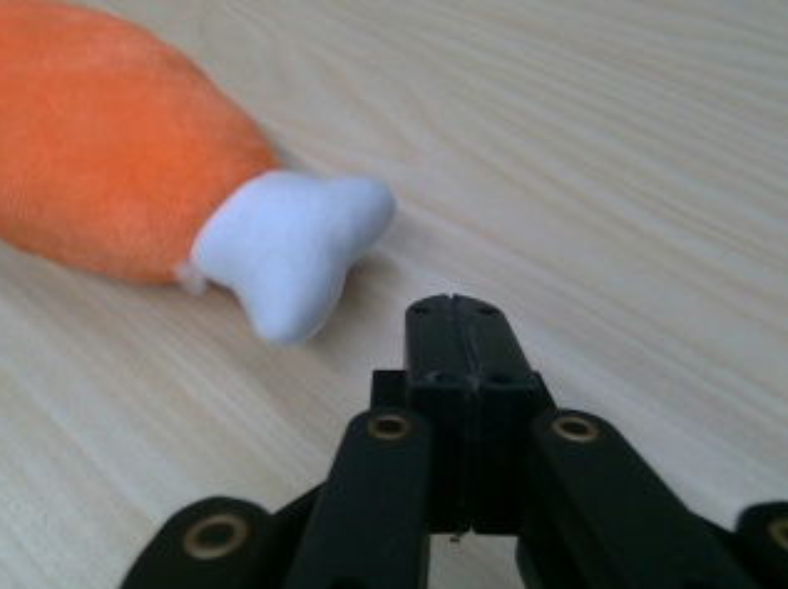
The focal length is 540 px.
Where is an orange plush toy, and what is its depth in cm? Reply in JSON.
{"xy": [85, 142], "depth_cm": 13.4}
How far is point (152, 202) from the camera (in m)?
0.132
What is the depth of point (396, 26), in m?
0.218
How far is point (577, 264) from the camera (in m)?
0.163
